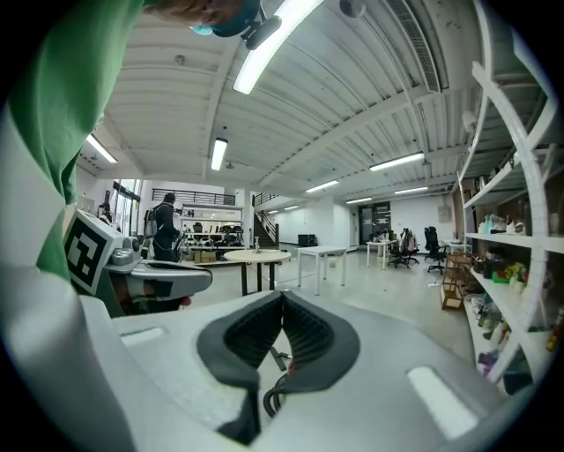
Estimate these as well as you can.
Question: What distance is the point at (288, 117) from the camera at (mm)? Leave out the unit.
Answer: 1801

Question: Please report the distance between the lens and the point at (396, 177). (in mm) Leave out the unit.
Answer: 3518

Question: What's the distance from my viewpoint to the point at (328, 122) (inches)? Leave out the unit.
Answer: 72.6

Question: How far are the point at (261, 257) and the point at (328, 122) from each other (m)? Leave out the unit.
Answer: 2.425

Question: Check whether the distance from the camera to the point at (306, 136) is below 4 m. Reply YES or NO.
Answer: YES.

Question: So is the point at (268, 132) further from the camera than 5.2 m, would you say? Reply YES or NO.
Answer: NO.

